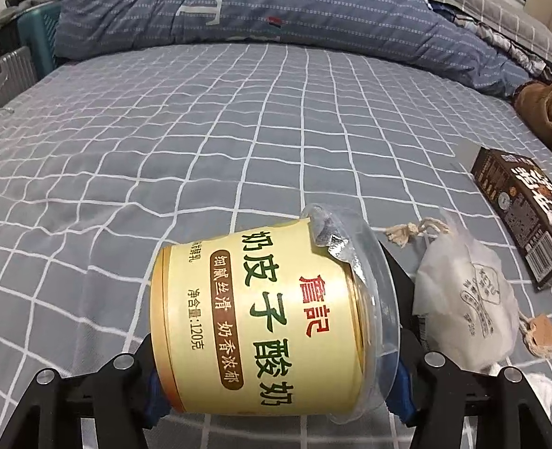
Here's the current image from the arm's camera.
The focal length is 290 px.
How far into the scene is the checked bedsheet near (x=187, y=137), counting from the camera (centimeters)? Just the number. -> 28.4
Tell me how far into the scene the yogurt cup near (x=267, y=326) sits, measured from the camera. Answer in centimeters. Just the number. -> 6.8
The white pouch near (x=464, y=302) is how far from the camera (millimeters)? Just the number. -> 122
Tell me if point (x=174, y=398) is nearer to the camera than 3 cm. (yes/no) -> No
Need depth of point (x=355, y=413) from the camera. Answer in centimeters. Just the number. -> 7.2
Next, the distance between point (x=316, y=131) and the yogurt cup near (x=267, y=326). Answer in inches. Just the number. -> 11.0
